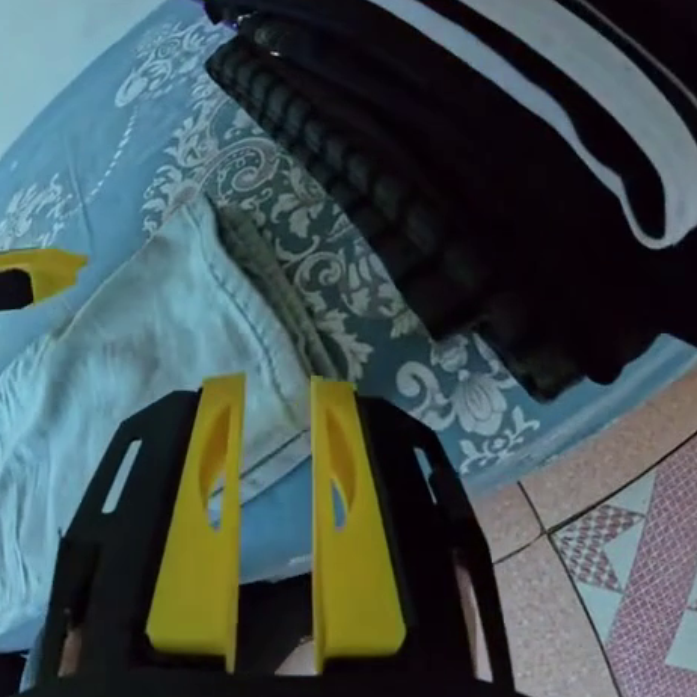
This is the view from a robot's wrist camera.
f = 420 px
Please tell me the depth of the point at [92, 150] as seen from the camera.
0.717 m
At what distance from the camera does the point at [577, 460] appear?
1.002 m
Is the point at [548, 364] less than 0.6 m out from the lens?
yep
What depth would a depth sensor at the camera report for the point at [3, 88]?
0.870 m
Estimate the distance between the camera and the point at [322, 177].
0.351 m
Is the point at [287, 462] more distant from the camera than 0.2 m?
yep
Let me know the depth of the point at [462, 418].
0.335 m
